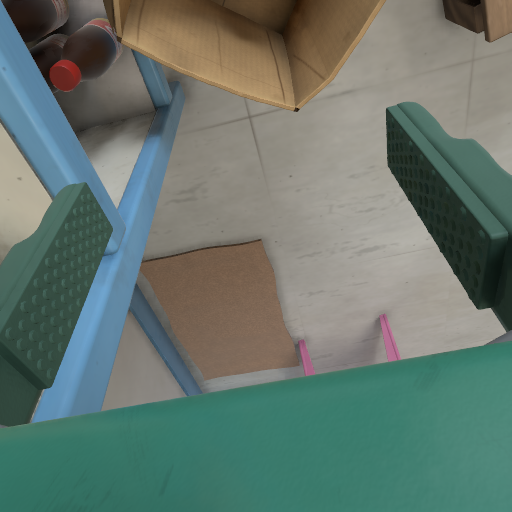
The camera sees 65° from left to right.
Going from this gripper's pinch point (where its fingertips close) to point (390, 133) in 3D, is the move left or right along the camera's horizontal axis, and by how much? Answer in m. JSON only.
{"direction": "right", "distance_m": 0.050}

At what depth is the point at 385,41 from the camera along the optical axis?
73.4cm

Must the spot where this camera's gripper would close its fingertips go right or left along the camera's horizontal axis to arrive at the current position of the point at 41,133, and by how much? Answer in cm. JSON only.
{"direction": "left", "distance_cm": 14.8}

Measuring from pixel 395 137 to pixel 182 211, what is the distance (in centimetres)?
85.9

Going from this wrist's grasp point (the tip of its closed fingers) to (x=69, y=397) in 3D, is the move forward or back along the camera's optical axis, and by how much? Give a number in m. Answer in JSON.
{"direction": "forward", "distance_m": 0.112}

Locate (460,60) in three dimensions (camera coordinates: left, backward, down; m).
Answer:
(-0.387, -0.761, -0.370)

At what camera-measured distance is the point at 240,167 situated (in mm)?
884

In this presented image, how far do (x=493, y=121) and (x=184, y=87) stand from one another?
64.0 centimetres

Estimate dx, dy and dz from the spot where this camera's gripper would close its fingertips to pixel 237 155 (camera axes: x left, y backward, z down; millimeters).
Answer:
(33, -723, -187)

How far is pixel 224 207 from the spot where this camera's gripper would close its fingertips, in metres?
0.813

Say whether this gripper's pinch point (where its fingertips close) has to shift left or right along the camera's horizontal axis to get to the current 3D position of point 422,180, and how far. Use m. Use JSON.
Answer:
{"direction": "right", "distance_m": 0.052}

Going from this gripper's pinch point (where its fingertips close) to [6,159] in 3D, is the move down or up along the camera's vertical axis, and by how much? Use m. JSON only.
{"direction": "up", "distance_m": 0.043}

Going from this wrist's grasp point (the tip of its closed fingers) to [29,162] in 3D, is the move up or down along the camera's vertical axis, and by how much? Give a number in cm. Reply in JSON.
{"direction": "up", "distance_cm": 4.2}

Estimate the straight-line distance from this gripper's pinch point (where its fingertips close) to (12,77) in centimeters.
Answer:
21.7

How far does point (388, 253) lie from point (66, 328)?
1.032 metres

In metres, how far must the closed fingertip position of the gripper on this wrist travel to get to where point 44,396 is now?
0.210

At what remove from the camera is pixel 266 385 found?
0.166 ft

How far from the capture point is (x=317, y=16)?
55.6 cm

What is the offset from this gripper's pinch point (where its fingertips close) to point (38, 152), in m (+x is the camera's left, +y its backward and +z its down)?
(0.154, -0.154, -0.047)

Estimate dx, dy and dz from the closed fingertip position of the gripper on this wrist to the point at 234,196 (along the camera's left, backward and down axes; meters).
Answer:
(0.043, -0.788, -0.109)
